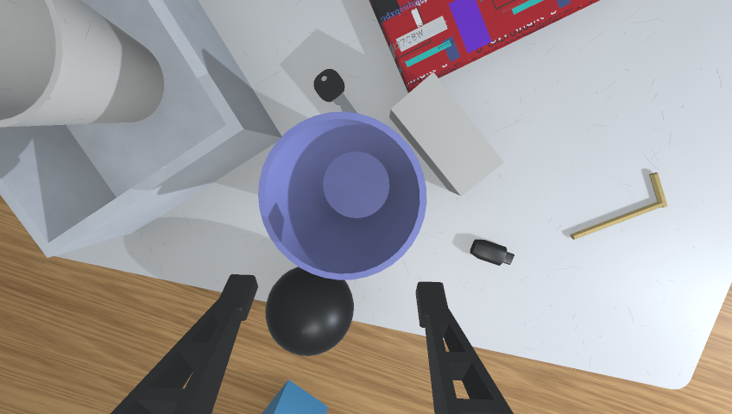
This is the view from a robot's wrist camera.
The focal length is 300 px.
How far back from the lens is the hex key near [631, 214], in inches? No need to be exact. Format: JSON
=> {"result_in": 8}
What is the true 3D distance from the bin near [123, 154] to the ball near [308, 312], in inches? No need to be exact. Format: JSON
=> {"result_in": 7}
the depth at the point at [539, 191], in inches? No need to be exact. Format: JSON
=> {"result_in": 8}
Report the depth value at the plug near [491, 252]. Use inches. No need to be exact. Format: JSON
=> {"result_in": 8}
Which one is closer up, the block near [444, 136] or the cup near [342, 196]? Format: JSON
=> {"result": "block"}
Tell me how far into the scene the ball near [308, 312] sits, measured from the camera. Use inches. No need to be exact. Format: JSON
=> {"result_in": 7}
